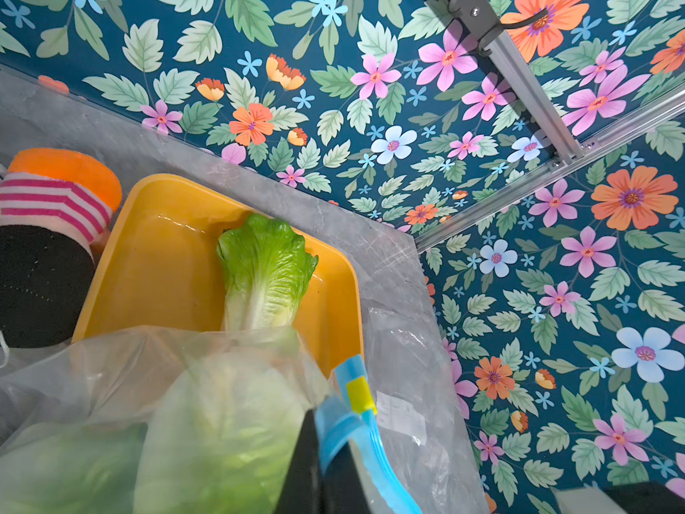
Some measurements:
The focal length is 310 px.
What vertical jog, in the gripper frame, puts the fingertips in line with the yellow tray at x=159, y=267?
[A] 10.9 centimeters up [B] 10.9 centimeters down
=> [B] 10.9 centimeters down
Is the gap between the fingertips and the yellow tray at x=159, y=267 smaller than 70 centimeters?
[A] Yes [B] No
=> [A] Yes
